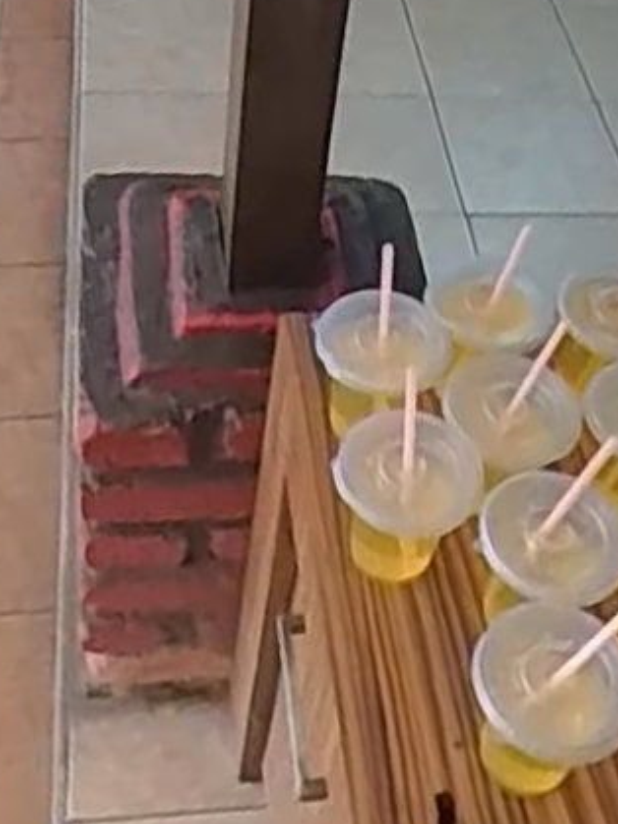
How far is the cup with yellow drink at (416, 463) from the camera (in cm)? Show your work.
Edge pixels: (351, 560), (471, 444)
Real size ≈ 10.7 cm
Apparent size = √((471 - 351)² + (560 - 444)²) = 167 px
Focal length ≈ 1320 px
Distance from the camera = focal length · real size / apparent size = 1320 · 10.7 / 167 = 84.6 cm
